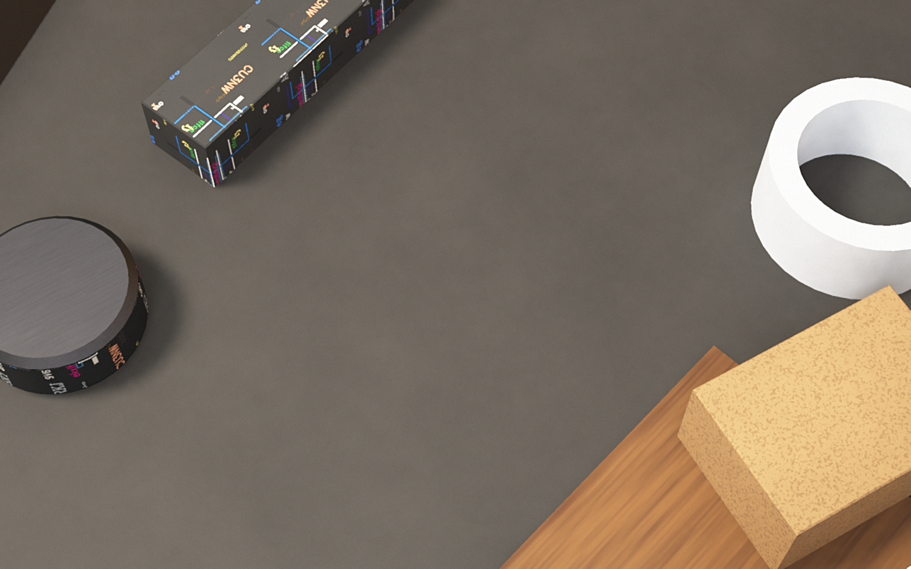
Question: What is the true 3D distance from the can at (x=67, y=304) to the point at (x=238, y=53)? Tell me briefly.
Answer: About 16.6 cm.

Question: What is the true 3D distance from the point at (x=29, y=279) to the point at (x=366, y=30)? Tell me briefly.
Answer: About 23.4 cm.

Question: What is the true 3D distance from the point at (x=107, y=246) to the point at (x=831, y=474)? Tell me briefly.
Answer: About 35.6 cm.

Question: What is the true 3D distance from the point at (x=376, y=131) to the point at (x=885, y=135)? Tell me briefly.
Answer: About 26.8 cm.

